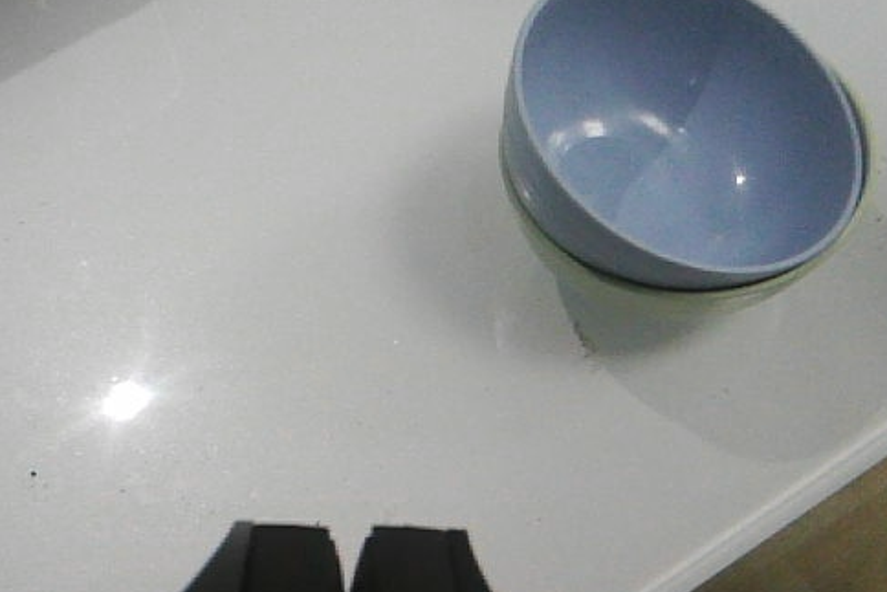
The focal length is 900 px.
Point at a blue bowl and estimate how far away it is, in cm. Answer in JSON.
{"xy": [682, 143], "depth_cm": 38.1}
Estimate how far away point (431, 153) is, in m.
0.42
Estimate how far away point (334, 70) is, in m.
0.45
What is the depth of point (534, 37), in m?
0.33
